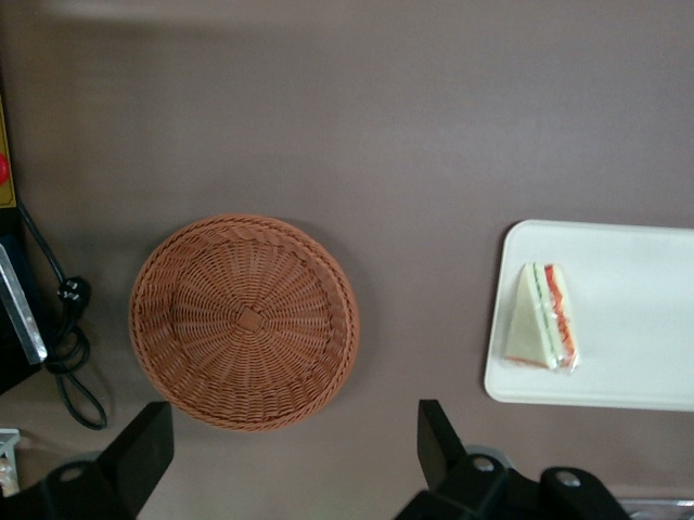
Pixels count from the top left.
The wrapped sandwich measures 7.4 cm across.
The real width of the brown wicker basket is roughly 28.8 cm.
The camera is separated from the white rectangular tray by 58.3 cm.
